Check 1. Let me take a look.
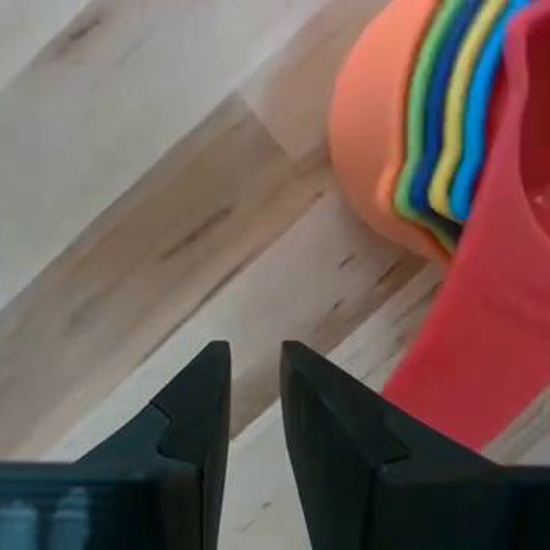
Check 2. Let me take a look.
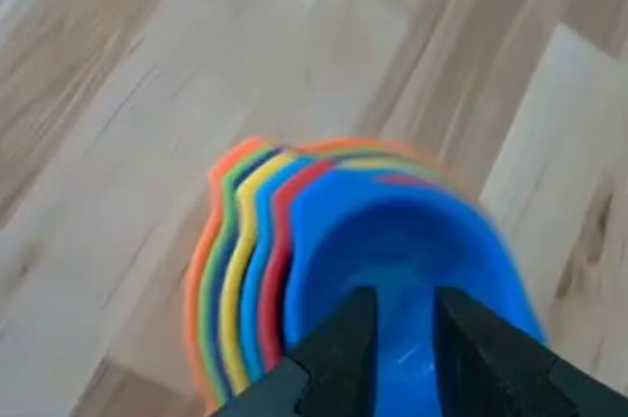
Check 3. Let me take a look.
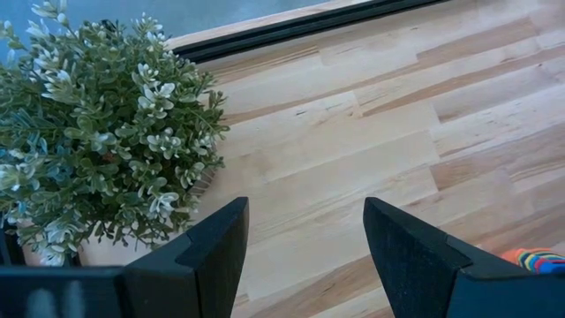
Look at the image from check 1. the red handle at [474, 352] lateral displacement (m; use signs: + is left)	-0.049
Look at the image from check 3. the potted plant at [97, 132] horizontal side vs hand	left
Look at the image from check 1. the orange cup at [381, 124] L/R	right
